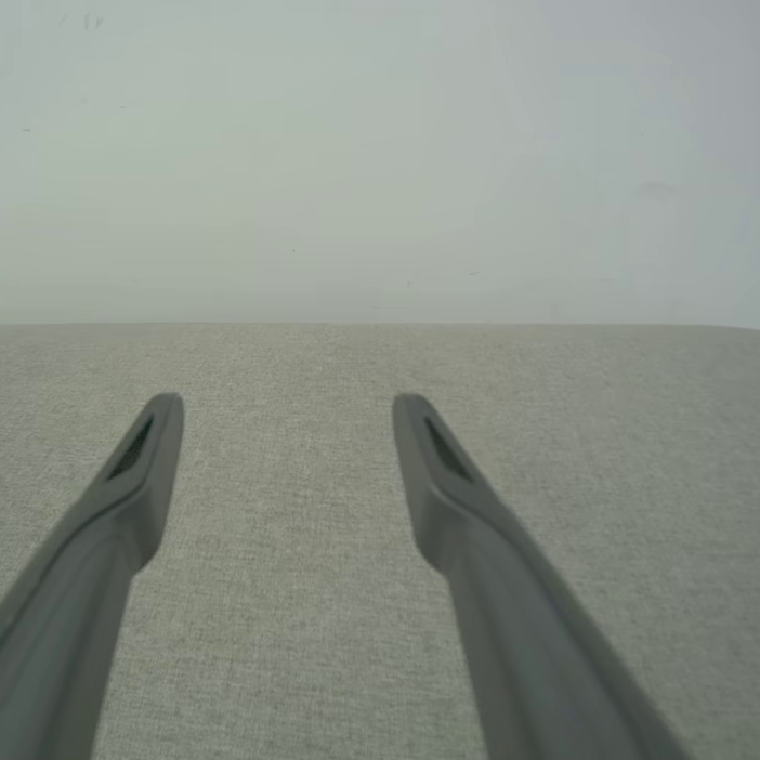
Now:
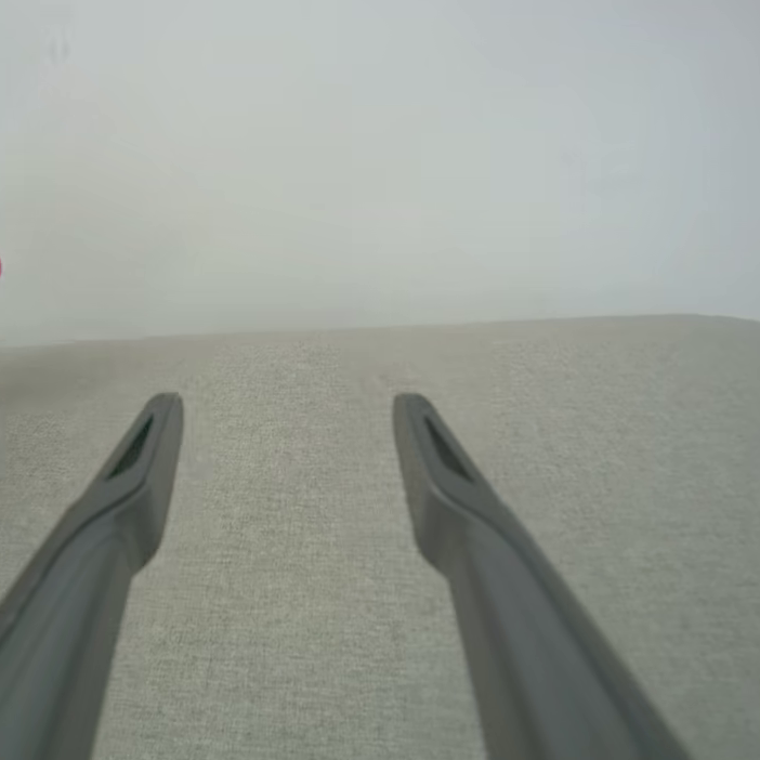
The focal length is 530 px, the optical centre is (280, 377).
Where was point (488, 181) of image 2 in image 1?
[527, 179]
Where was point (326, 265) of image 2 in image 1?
[353, 258]
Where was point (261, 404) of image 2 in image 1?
[286, 396]
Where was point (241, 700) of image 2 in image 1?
[264, 706]
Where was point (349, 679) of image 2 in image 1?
[378, 689]
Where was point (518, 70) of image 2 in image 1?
[565, 66]
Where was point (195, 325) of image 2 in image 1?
[215, 312]
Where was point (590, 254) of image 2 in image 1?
[627, 261]
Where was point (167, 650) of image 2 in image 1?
[186, 647]
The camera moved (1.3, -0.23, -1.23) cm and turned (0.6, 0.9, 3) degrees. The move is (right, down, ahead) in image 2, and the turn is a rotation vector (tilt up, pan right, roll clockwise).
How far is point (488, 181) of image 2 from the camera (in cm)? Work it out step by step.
Same point in image 1: (527, 179)
Lens distortion: small
Corrected for the turn = (527, 179) rotated by (-0.6, -0.9, -3) degrees = (506, 174)
Shift in x = 506 - 488 = 18 px
Pixels from centre = 506 - 280 = 226 px
Depth = (focal length × move right - pixels from centre × move ahead) / shift = (530 × 1.3 - 226 × (-1.23)) / 18 = (689 - (-277.98)) / 18 = 966.98 / 18 = 53.7 cm
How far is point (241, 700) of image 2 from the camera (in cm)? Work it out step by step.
Same point in image 1: (264, 706)
Lens distortion: small
Corrected for the turn = (264, 706) rotated by (-0.6, -0.9, -3) degrees = (273, 714)
Shift in x = 273 - 241 = 32 px
Pixels from centre = 273 - 280 = -7 px
Depth = (focal length × move right - pixels from centre × move ahead) / shift = (530 × 1.3 - (-7) × (-1.23)) / 32 = (689 - 8.61) / 32 = 680.39 / 32 = 21.3 cm
